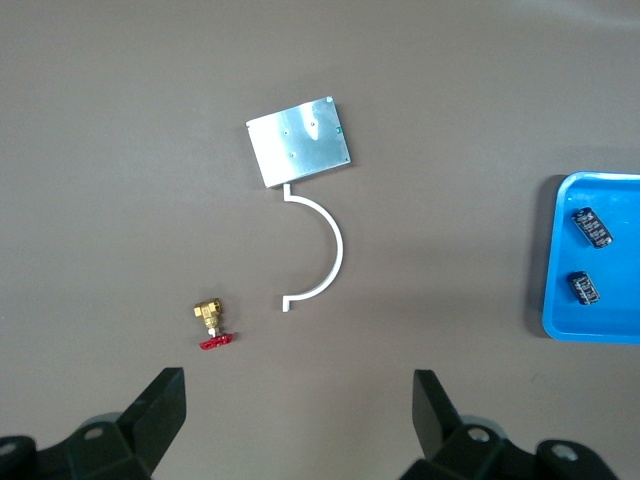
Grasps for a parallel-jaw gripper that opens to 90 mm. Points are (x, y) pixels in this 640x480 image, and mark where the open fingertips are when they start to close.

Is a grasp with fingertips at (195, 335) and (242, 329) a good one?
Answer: Yes

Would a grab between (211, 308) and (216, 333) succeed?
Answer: No

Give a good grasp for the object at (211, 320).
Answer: [[201, 323], [226, 318]]

